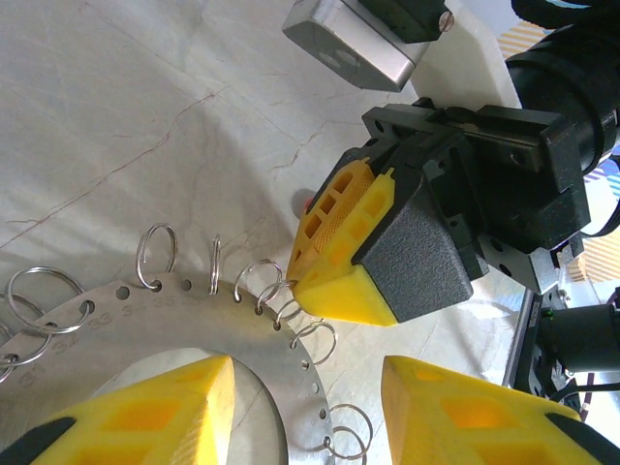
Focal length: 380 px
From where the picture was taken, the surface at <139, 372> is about 4.9 inches away.
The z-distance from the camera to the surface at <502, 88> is 5.0 inches.
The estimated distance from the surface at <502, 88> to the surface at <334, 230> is 3.0 inches.
